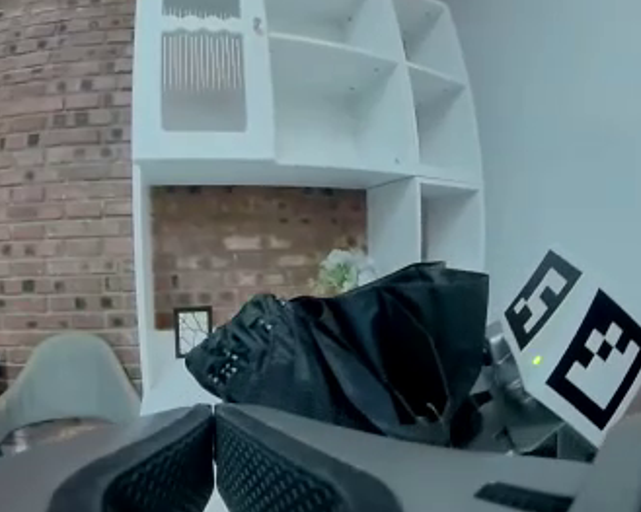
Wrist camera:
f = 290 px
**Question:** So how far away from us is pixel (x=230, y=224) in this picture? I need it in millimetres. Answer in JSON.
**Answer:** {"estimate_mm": 871}

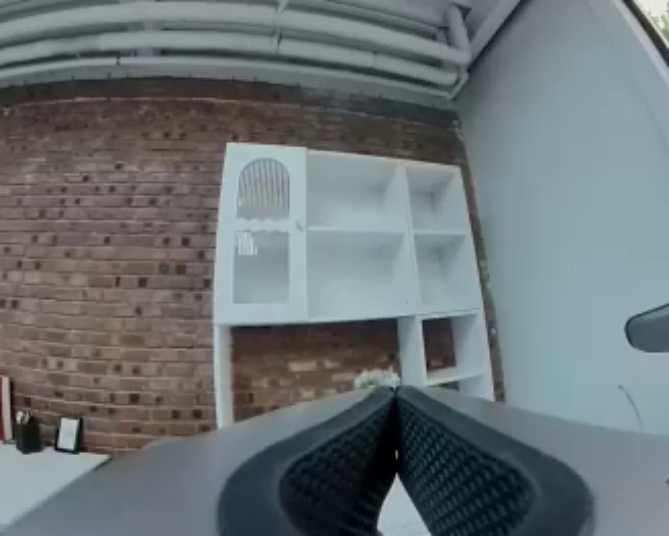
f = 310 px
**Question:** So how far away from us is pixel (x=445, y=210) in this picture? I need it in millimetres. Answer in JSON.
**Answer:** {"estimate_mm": 1379}

